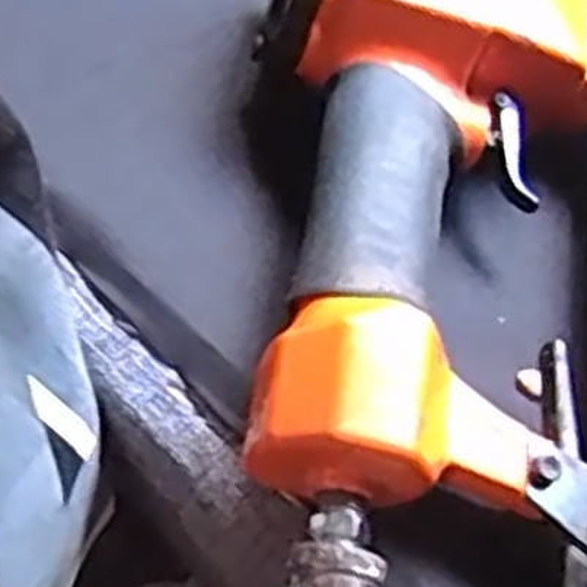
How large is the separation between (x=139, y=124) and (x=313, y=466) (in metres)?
0.145

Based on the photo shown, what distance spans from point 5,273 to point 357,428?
0.104 meters

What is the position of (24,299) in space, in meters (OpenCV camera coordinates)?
(-0.074, 0.001, 0.319)

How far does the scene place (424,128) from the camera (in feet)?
1.149

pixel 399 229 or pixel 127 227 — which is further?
pixel 127 227

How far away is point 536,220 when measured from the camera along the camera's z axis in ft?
1.272

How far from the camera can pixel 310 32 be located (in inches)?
14.11

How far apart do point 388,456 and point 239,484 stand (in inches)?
2.37

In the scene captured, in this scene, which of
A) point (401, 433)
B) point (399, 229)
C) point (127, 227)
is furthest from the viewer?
point (127, 227)

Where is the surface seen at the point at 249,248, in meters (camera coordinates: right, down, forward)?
(-0.014, -0.015, 0.367)

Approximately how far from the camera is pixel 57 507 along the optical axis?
33.7 centimetres

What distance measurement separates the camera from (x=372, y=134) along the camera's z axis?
34.3 cm

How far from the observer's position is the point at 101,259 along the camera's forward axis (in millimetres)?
358

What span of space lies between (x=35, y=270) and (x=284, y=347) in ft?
0.240

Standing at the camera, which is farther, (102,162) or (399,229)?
(102,162)

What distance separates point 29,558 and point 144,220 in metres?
0.108

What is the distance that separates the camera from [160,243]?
368 mm

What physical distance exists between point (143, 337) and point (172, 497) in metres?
0.048

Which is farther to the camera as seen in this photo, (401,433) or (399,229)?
(399,229)

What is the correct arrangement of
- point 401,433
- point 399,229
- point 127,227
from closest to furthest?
point 401,433 < point 399,229 < point 127,227

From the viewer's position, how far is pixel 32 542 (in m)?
0.331

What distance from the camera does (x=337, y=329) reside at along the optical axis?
12.02 inches

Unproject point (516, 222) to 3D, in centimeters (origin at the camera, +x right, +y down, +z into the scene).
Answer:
(7.5, -2.4, 38.7)
